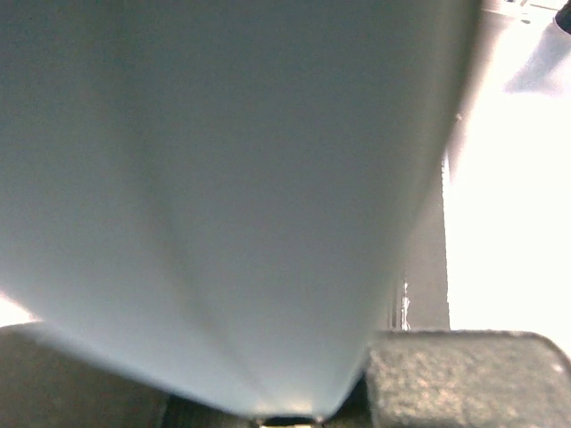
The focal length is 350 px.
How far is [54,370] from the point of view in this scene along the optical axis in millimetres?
31

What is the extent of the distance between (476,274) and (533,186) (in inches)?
6.91

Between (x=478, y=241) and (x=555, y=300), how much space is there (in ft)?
0.398

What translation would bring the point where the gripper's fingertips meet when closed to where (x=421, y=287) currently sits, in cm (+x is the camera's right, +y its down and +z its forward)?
(17.3, 7.0, 29.0)

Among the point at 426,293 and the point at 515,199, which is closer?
the point at 426,293

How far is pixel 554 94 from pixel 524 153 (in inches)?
5.74

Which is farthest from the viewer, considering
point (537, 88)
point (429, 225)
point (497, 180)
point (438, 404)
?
point (537, 88)

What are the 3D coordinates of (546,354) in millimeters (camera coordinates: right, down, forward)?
(24, 13, 32)

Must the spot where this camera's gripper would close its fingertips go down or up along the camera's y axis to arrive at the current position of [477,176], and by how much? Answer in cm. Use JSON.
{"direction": "up", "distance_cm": 7.9}

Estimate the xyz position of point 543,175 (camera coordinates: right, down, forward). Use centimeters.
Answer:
(38.9, -6.4, 52.0)

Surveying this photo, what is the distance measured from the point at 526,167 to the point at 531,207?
0.067m

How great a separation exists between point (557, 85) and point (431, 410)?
0.757m

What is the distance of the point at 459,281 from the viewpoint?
0.449m

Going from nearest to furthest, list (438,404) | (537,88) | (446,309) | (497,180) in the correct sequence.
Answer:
(438,404) < (446,309) < (497,180) < (537,88)

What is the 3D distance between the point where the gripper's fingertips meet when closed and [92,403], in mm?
120

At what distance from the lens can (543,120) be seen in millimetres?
558

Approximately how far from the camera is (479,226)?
48.0 cm

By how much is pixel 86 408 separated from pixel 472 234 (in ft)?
1.708

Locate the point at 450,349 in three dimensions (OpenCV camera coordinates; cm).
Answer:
(1.5, 1.2, 3.2)

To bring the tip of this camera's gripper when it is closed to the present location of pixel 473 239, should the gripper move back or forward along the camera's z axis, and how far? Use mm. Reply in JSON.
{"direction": "forward", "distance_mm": 322}

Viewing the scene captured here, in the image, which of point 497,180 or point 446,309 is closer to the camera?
point 446,309

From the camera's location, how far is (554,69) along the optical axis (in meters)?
0.599

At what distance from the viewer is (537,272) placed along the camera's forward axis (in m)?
0.464

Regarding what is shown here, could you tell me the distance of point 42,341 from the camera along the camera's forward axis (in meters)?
0.033

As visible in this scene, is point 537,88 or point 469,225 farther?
point 537,88

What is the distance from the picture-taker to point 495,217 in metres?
0.487

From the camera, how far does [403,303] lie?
0.428 m
